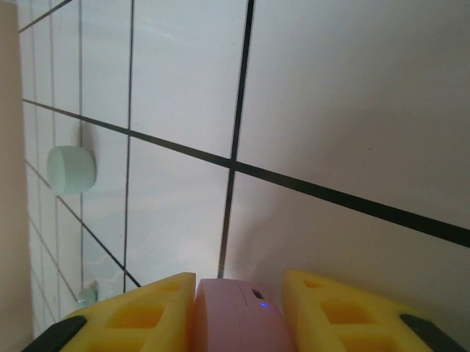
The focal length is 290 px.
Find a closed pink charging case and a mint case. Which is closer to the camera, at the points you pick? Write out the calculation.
Closed pink charging case: pixel (236, 316), depth ≈ 7.8 cm
Mint case: pixel (70, 169), depth ≈ 22.1 cm
Depths: 7.8 < 22.1
Closer to the camera: closed pink charging case
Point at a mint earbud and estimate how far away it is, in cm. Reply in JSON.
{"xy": [87, 295], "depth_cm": 26.3}
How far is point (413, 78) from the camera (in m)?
0.070
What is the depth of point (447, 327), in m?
0.069
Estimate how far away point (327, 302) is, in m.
0.070
